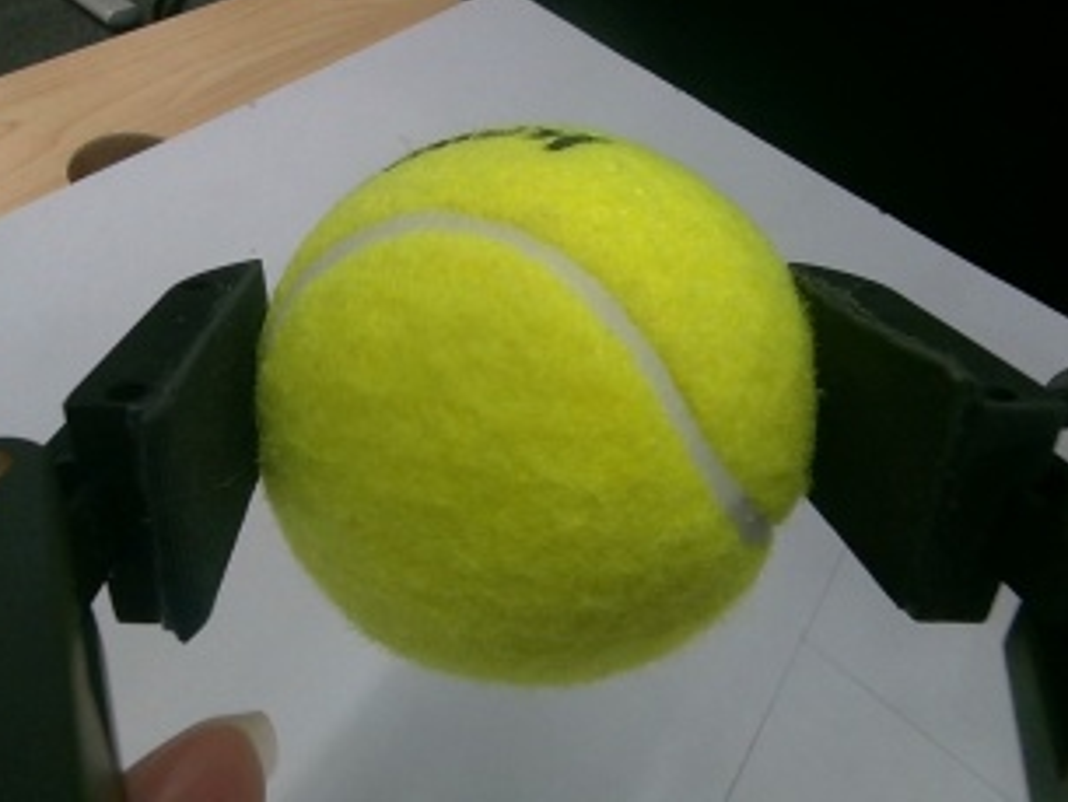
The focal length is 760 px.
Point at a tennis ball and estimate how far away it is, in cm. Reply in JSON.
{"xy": [537, 401], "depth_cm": 7.8}
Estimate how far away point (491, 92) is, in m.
0.379
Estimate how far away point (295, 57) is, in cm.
40.3
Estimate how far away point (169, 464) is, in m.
0.077
